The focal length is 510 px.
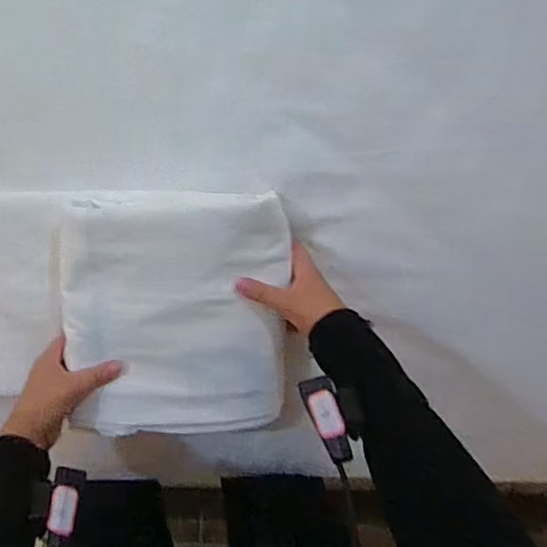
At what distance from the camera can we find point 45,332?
22.32 inches

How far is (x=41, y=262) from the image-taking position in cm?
55.2

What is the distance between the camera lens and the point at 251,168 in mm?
582

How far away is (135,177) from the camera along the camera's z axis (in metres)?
0.560

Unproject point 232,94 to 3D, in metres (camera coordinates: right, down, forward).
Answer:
(-0.048, -0.201, 0.561)

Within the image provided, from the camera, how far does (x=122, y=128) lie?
549 millimetres

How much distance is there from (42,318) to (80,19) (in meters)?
0.345

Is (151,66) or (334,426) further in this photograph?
(151,66)

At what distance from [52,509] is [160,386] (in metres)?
0.157

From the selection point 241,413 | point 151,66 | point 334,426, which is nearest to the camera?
point 334,426

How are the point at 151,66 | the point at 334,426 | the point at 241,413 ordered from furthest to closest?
1. the point at 241,413
2. the point at 151,66
3. the point at 334,426

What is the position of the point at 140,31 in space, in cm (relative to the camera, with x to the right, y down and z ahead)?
(-14.7, -26.8, 52.6)

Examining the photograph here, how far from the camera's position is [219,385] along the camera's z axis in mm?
577

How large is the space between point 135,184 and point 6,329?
22.8 centimetres

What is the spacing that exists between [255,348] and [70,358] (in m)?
0.201

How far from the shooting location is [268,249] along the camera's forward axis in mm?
546

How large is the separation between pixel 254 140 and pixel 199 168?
0.229ft

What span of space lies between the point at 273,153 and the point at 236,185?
0.188ft

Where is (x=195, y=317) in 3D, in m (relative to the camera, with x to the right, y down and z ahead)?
(-0.087, 0.045, 0.547)

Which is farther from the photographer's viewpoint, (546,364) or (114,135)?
(546,364)

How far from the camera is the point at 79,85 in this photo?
531mm

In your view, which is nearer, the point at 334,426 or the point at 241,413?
the point at 334,426

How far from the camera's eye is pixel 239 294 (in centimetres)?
54.9
